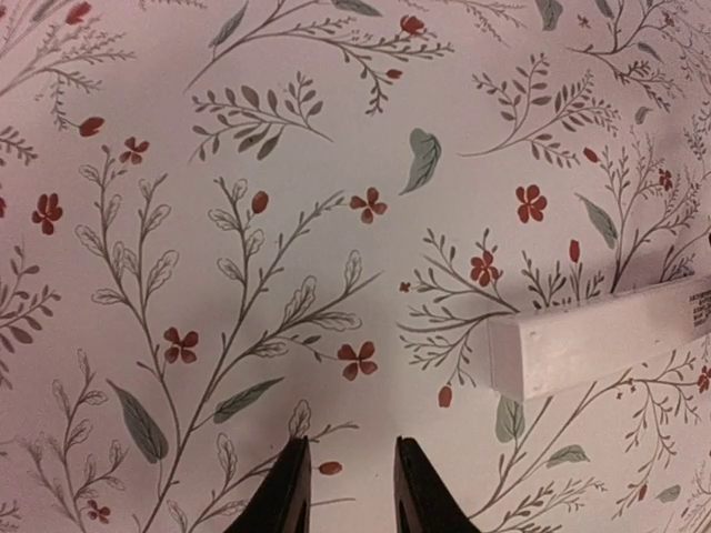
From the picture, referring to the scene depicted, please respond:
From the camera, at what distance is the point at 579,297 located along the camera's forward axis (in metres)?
0.142

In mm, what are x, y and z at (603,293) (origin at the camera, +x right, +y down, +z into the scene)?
(113, 15, 144)

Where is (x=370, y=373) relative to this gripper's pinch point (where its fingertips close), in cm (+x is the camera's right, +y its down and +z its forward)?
(0.6, -1.3, 3.6)

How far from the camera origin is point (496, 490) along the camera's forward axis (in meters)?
0.130

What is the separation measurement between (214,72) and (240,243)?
0.071 metres

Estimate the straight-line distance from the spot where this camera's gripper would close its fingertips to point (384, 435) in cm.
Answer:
3.7

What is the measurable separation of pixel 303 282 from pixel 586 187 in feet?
0.430

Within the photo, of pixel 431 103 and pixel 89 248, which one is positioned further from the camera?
pixel 431 103

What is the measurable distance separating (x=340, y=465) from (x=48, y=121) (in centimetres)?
18.6

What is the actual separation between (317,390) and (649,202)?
0.185 meters

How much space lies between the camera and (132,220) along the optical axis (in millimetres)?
123

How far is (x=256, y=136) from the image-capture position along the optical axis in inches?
5.17

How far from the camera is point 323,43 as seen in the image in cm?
13.9

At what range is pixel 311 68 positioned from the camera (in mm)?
137

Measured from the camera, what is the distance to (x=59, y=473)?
10.7cm

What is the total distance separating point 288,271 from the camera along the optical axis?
12.8cm

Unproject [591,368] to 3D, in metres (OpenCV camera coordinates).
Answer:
(0.085, 0.038, 0.113)

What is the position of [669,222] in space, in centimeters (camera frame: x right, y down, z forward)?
(17.2, -2.1, 15.5)

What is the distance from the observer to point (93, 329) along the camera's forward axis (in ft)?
0.383

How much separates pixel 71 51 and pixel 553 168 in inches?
8.94

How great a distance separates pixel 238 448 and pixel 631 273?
187mm

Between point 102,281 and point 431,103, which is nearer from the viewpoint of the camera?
point 102,281

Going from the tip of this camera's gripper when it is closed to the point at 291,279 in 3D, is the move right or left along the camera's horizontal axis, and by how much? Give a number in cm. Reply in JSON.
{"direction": "left", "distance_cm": 2.1}

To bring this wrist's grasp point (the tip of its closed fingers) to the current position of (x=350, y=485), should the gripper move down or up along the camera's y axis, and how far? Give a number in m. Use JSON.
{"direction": "down", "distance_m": 0.030}
